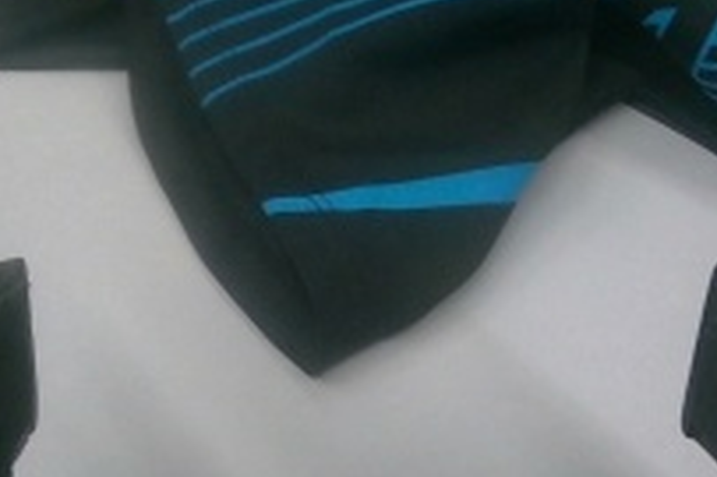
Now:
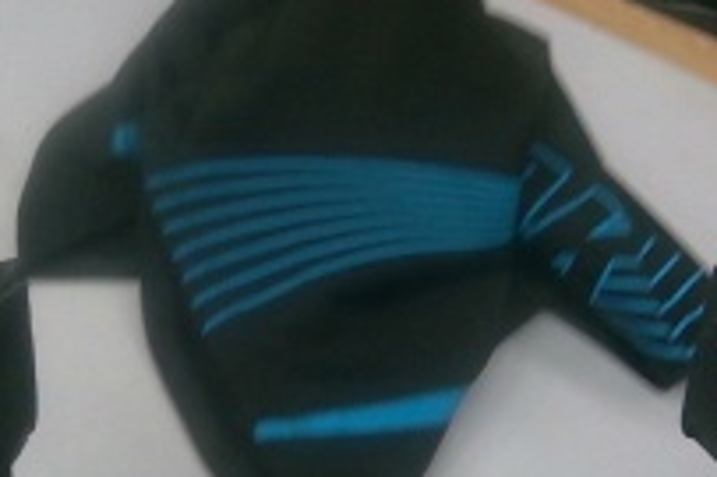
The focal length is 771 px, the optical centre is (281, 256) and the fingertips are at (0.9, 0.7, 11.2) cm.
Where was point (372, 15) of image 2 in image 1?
out of view
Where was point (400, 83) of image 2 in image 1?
out of view
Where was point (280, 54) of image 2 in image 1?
out of view
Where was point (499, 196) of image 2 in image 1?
out of view
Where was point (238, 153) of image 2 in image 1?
out of view
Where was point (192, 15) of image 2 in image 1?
out of view
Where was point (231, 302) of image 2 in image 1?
[236, 70]
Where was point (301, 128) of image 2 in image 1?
out of view
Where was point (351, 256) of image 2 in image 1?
[388, 4]
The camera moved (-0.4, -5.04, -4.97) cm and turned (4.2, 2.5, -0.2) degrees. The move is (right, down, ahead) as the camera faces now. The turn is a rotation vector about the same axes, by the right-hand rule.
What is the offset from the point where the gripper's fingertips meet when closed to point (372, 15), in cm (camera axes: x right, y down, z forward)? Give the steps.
Same point in image 1: out of view, so can't triangulate
Depth ≈ 25.4 cm
Right of the camera = (x - centre x) × depth / focal length = (372 - 281) × 25.4 / 771 = 3.0 cm
Down from the camera = (y - centre y) × depth / focal length = (15 - 256) × 25.4 / 771 = -7.9 cm
From the fingertips = (right, down, depth) - fingertips = (3.0, -7.9, 25.4) - (0.9, 0.7, 11.2) = (2.1, -8.6, 14.2) cm
Between the fingers? no
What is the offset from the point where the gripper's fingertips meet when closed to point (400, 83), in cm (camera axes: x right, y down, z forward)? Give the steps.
Same point in image 1: out of view, so can't triangulate
Depth ≈ 25.5 cm
Right of the camera = (x - centre x) × depth / focal length = (400 - 281) × 25.5 / 771 = 3.9 cm
Down from the camera = (y - centre y) × depth / focal length = (83 - 256) × 25.5 / 771 = -5.7 cm
From the fingertips = (right, down, depth) - fingertips = (3.9, -5.7, 25.5) - (0.9, 0.7, 11.2) = (3.0, -6.4, 14.3) cm
Between the fingers? no
